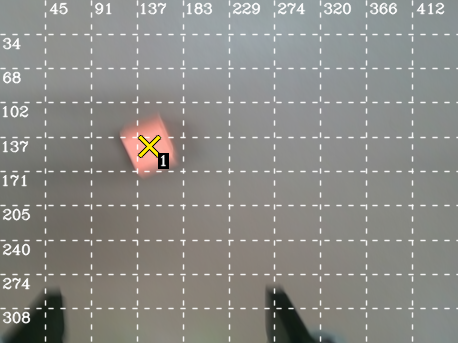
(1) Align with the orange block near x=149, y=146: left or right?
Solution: Left.
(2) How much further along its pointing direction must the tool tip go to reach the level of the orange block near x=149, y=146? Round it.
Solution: 35 cm.
